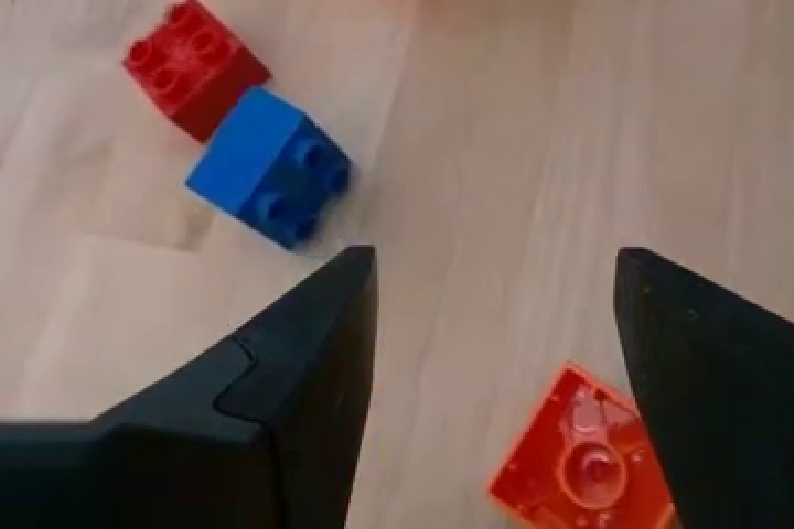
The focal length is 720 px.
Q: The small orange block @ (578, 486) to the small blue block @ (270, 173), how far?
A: ~9.9 centimeters
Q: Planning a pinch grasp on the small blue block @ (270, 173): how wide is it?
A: ~3.4 centimeters
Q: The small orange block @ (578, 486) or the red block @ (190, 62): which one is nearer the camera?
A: the small orange block
